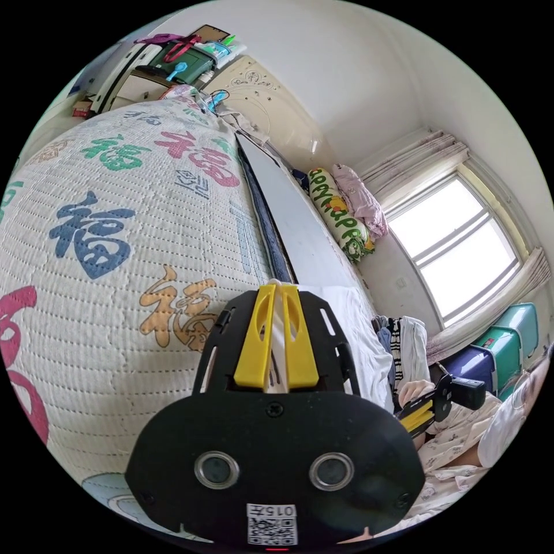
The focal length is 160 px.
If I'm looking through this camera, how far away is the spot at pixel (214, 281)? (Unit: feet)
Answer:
0.6
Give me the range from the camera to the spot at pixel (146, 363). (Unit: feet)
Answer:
0.3
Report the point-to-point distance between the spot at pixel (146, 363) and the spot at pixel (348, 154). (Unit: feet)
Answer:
10.5
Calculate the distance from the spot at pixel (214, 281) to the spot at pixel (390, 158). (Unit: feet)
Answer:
10.4
